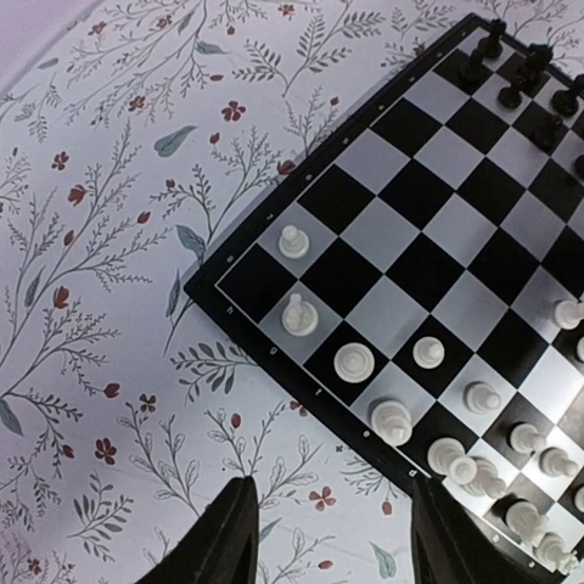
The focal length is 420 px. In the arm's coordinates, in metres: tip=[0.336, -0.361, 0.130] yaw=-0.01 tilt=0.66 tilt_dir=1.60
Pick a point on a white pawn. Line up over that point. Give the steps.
White pawn: pixel (447, 456)
Going straight down, the gripper lands at: (342, 436)
Offset right in the picture ≈ 0.050 m
Offset up in the picture ≈ -0.009 m
Picture right, in the arm's axes = (cos(yaw), sin(yaw)) = (cos(-0.01), sin(-0.01)) = (1.000, -0.010)
Picture up, in the arm's axes = (-sin(yaw), cos(yaw)) = (0.010, 1.000)
Move = offset right × picture right + offset up × picture up = 0.050 × (1.000, -0.010) + (-0.009) × (0.010, 1.000) = (0.050, -0.009) m
Goal = tip + move = (0.336, -0.361) + (0.050, -0.009) = (0.386, -0.370) m
Length of the move = √(0.050² + (-0.009)²) = 0.051 m
Lined up to begin with (within 0.02 m)? 0.051 ≥ 0.02, so no
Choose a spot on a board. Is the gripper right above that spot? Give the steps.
Board: pixel (449, 230)
Going straight down, the gripper lands at: (342, 436)
Offset right in the picture ≈ 0.059 m
Offset up in the picture ≈ 0.107 m
Picture right, in the arm's axes = (cos(yaw), sin(yaw)) = (cos(-0.01), sin(-0.01)) = (1.000, -0.010)
Picture up, in the arm's axes = (-sin(yaw), cos(yaw)) = (0.010, 1.000)
Move = offset right × picture right + offset up × picture up = 0.059 × (1.000, -0.010) + 0.107 × (0.010, 1.000) = (0.060, 0.106) m
Goal = tip + move = (0.336, -0.361) + (0.060, 0.106) = (0.396, -0.255) m
Length of the move = √(0.060² + 0.106²) = 0.122 m
Lined up (within 0.02 m)? 0.122 ≥ 0.02, so no
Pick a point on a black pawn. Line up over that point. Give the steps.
Black pawn: pixel (489, 45)
Going straight down, the gripper lands at: (342, 436)
Offset right in the picture ≈ 0.103 m
Offset up in the picture ≈ 0.240 m
Picture right, in the arm's axes = (cos(yaw), sin(yaw)) = (cos(-0.01), sin(-0.01)) = (1.000, -0.010)
Picture up, in the arm's axes = (-sin(yaw), cos(yaw)) = (0.010, 1.000)
Move = offset right × picture right + offset up × picture up = 0.103 × (1.000, -0.010) + 0.240 × (0.010, 1.000) = (0.105, 0.239) m
Goal = tip + move = (0.336, -0.361) + (0.105, 0.239) = (0.441, -0.122) m
Length of the move = √(0.105² + 0.239²) = 0.261 m
Lined up to begin with (within 0.02 m)? 0.261 ≥ 0.02, so no
